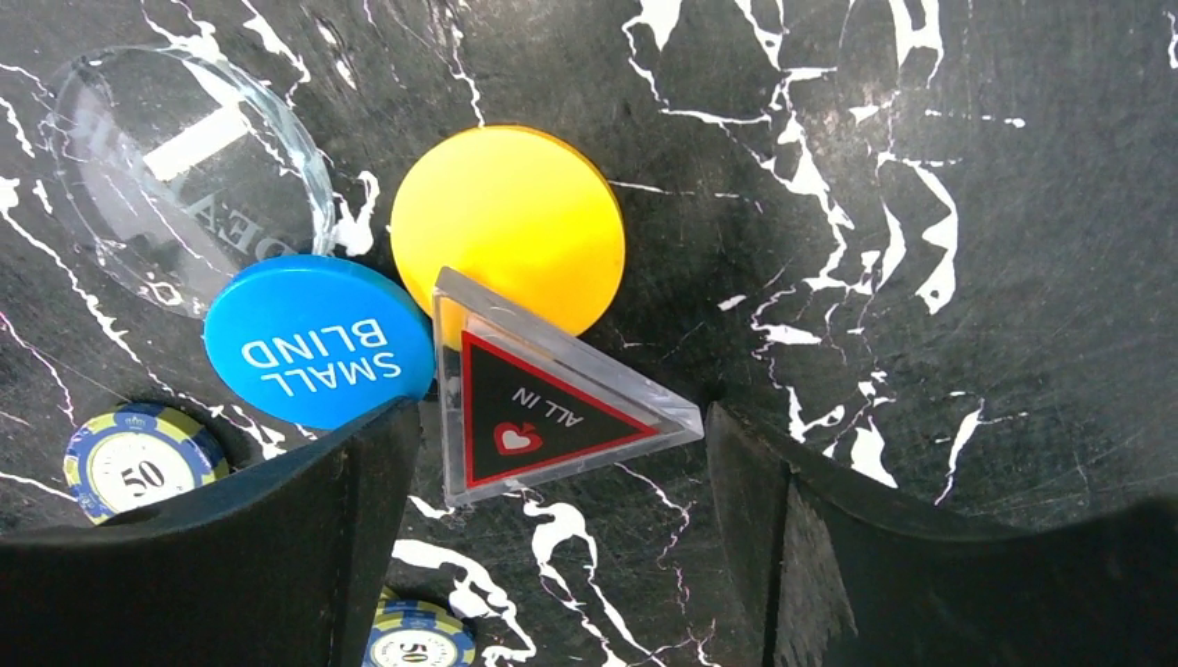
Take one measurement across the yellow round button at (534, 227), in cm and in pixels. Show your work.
Physical size ≈ 4.9 cm
Edges: (394, 206), (624, 242)
Apparent size = √((624 − 394)² + (242 − 206)²) = 233 px
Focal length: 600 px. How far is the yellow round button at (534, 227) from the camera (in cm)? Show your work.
Depth = focal length × physical size ÷ apparent size = 600 × 4.9 ÷ 233 = 12.6 cm
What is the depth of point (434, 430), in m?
0.161
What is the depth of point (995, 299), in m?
0.132
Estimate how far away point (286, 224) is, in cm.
13.2
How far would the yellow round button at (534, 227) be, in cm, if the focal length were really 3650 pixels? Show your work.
Depth = focal length × physical size ÷ apparent size = 3650 × 4.9 ÷ 233 = 76.8 cm
